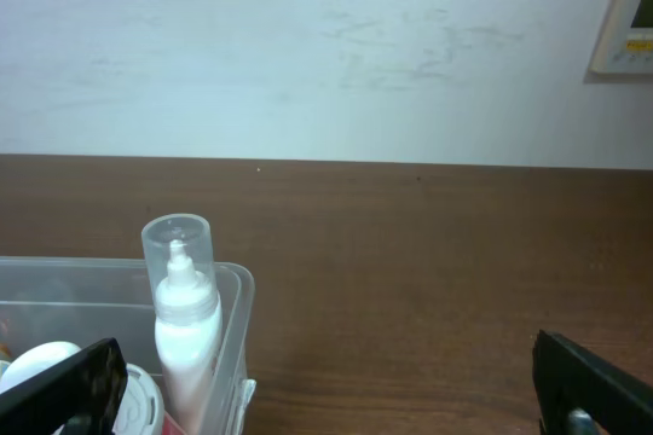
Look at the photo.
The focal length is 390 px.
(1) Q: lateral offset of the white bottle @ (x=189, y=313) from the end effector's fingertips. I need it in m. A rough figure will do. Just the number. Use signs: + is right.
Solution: -0.06
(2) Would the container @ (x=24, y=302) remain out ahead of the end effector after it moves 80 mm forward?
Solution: Yes
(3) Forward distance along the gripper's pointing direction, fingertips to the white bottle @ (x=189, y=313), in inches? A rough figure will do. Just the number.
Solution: 3
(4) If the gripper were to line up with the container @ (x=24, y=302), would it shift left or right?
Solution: left
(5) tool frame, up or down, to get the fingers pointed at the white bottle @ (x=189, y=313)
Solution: down
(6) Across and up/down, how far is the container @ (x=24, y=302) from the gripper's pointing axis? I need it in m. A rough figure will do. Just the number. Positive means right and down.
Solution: [-0.19, 0.08]
